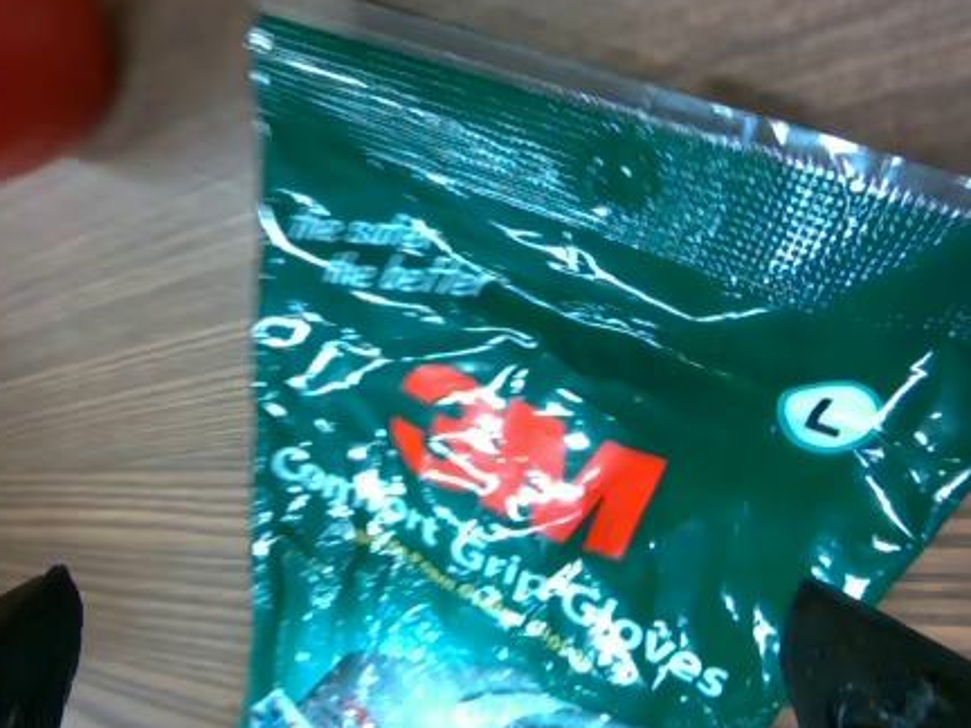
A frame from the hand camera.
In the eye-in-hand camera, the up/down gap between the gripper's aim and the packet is 2cm up.
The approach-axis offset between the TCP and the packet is 5cm.
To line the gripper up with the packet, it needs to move 4cm to the right.
